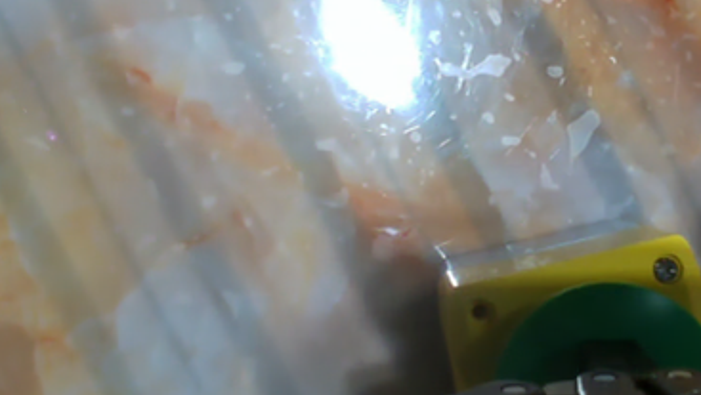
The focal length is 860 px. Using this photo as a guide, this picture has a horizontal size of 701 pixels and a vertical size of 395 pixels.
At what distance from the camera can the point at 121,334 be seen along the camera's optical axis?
0.306m

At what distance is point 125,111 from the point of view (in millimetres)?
302

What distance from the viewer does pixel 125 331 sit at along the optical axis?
0.306 m

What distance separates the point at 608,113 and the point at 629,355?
4.82 inches

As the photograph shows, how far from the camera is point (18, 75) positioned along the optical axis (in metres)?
0.303

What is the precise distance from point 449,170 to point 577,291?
3.72 inches

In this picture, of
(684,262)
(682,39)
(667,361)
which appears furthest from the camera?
(682,39)

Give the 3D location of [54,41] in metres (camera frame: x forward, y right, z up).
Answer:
(0.302, -0.097, 0.052)

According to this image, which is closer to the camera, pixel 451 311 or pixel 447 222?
pixel 451 311

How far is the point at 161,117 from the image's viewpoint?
0.301m

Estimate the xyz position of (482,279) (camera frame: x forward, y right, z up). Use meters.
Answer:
(0.239, 0.036, -0.023)

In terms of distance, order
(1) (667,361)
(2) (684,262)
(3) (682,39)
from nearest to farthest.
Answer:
(1) (667,361) < (2) (684,262) < (3) (682,39)

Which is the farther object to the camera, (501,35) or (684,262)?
(501,35)

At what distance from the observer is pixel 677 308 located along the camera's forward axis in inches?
8.35

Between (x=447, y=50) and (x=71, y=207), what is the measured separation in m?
0.137

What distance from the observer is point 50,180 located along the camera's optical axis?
0.999 feet

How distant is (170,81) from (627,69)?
15.7cm

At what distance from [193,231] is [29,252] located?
0.176 ft

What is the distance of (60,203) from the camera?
30.5cm

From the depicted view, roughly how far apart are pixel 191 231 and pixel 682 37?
0.183 meters

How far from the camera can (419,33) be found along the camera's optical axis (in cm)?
29.5

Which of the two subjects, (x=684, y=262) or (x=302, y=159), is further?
(x=302, y=159)

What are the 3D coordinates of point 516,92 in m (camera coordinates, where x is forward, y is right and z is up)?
(0.294, 0.057, 0.036)
